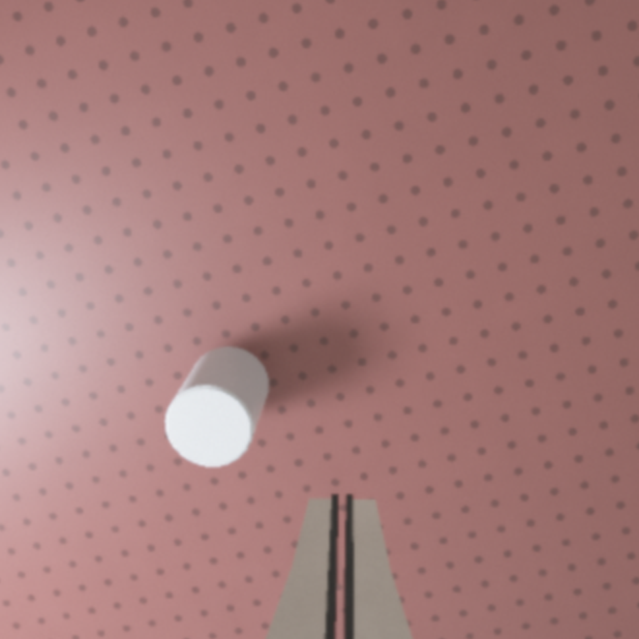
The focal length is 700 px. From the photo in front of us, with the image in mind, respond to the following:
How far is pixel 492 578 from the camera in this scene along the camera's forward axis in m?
0.47

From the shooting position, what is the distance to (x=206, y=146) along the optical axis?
1.258ft

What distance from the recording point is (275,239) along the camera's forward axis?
0.40 m

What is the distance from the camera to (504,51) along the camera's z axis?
0.35 metres

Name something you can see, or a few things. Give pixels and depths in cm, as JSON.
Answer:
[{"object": "cylinder", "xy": [217, 407], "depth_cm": 37.8}]

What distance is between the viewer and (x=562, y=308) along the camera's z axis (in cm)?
40.0

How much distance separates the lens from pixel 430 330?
1.349 feet

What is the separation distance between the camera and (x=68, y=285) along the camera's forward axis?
420 mm
